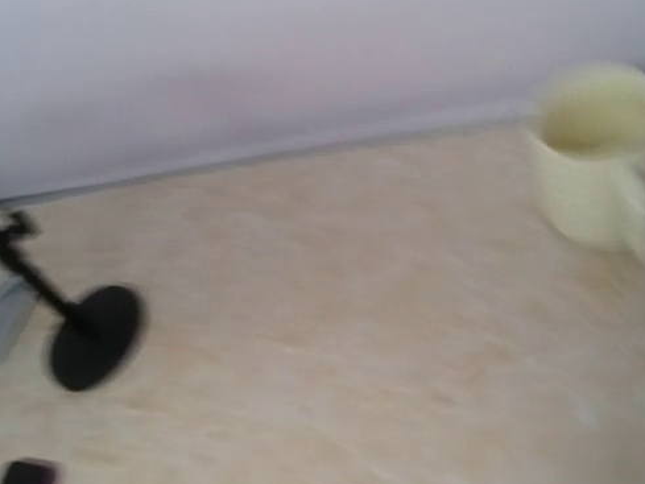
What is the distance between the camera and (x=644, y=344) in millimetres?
385

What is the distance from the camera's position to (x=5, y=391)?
0.649 meters

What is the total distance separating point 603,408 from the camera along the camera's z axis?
0.372 meters

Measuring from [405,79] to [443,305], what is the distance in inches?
9.11

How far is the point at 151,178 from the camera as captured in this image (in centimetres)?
78.2

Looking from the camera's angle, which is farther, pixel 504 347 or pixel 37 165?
pixel 37 165

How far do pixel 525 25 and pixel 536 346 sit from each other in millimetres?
265

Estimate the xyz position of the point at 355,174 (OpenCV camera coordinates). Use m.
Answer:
(0.030, -0.061, 0.611)

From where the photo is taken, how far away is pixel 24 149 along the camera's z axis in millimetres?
854

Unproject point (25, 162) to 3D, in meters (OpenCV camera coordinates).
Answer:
(-0.406, -0.110, 0.881)

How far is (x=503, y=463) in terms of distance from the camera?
1.246 feet

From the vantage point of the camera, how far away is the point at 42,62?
71.0 centimetres

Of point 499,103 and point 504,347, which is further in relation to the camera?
point 499,103

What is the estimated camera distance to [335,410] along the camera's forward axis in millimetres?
459

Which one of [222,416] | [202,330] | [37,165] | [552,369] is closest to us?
[552,369]

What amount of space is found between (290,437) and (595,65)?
385mm

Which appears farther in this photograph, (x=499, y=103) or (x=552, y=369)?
(x=499, y=103)

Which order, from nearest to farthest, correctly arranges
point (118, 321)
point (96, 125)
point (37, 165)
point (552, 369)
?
1. point (552, 369)
2. point (118, 321)
3. point (96, 125)
4. point (37, 165)

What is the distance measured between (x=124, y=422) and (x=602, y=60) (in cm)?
50.0

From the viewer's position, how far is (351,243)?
0.557 metres

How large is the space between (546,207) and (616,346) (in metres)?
0.118

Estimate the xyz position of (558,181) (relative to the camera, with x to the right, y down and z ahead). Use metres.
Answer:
(0.152, -0.040, 0.420)

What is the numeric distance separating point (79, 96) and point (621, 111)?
22.68 inches
